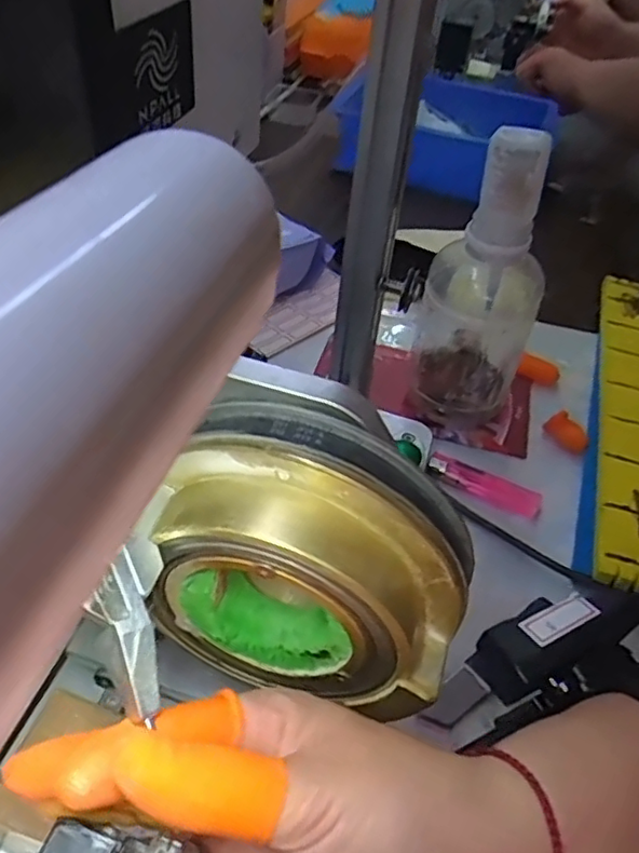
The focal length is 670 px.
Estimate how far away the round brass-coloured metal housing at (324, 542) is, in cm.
21.7
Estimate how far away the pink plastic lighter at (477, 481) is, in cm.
45.1
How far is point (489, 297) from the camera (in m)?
0.398
